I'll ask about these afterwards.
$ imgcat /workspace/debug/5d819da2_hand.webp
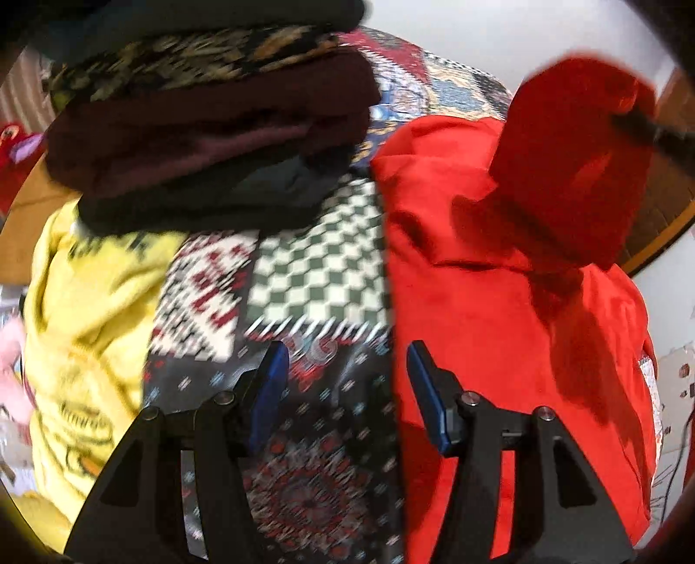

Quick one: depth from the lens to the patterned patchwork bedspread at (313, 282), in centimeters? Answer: 21.0 centimetres.
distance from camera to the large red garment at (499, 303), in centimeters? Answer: 17.6 centimetres.
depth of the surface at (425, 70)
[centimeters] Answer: 45.2 centimetres.
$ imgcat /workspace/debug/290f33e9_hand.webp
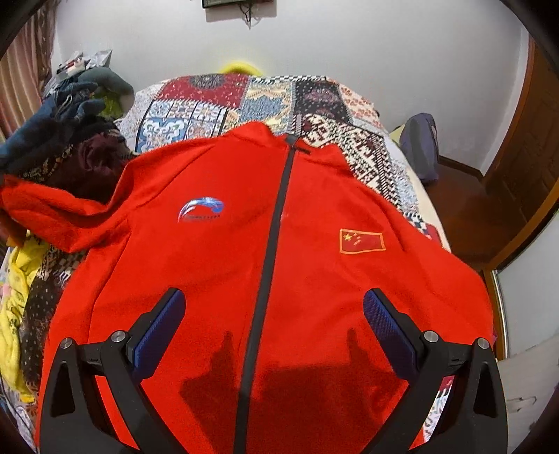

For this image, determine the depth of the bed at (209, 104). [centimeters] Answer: 46.9 centimetres.
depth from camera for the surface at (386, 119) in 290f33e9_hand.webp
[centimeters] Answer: 116.0 centimetres.
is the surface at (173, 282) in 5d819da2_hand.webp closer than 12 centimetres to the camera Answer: No.
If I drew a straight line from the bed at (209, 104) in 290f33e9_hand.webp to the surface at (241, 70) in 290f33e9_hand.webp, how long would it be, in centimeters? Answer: 84.2 centimetres.
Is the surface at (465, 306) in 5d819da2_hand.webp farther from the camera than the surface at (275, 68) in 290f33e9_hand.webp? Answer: No.
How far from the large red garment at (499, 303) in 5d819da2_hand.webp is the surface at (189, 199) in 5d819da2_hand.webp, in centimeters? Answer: 26.0 centimetres.
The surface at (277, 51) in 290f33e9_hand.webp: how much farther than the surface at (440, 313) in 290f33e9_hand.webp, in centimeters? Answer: 73.8 centimetres.
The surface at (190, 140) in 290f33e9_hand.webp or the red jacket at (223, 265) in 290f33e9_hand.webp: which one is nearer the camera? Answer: The red jacket at (223, 265) in 290f33e9_hand.webp.
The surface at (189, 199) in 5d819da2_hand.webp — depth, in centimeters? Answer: 18.8 centimetres.
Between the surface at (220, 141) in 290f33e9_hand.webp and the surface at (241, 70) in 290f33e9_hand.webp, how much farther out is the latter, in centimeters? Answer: 68.9 centimetres.
